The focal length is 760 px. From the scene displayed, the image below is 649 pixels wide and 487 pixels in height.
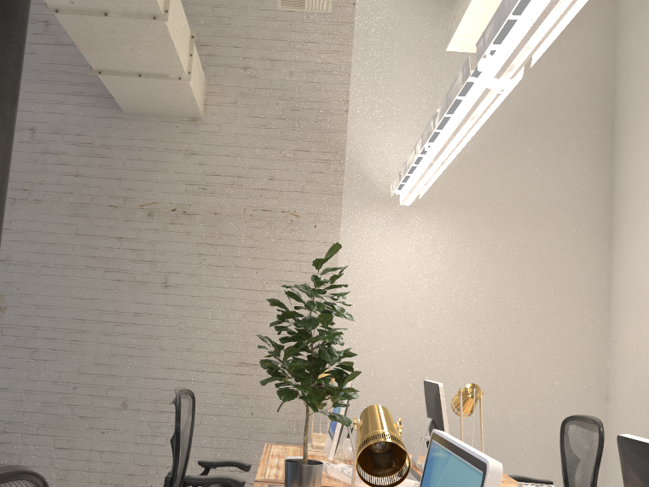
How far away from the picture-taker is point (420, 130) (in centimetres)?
567

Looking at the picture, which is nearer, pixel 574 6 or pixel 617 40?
pixel 574 6

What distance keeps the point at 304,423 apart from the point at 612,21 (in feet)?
12.5

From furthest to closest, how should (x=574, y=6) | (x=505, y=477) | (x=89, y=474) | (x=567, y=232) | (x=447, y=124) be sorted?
(x=567, y=232), (x=89, y=474), (x=505, y=477), (x=447, y=124), (x=574, y=6)

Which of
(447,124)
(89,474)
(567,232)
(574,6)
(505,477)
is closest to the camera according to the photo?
(574,6)

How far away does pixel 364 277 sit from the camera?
5.50 metres

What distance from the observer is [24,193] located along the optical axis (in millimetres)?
5485

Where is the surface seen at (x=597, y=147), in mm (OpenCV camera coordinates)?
(2020, -707, 5710)

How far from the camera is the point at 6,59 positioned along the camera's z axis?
169 inches

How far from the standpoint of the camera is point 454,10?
414 cm

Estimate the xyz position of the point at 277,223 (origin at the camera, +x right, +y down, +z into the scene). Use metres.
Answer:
(-0.34, -0.14, 5.53)

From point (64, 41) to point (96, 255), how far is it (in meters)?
1.66

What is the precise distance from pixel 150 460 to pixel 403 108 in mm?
3149

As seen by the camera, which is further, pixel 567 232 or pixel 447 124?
pixel 567 232

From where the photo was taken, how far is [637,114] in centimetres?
535

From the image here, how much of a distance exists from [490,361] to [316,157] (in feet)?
6.37

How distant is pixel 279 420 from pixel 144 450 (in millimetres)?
973

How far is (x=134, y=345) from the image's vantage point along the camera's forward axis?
5.37m

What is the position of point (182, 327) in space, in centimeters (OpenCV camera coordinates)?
(-102, 61, 540)

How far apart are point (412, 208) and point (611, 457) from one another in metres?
2.22

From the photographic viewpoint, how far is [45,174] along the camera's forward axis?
5.51 meters

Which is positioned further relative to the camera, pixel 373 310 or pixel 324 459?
pixel 373 310

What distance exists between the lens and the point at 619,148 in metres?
5.60
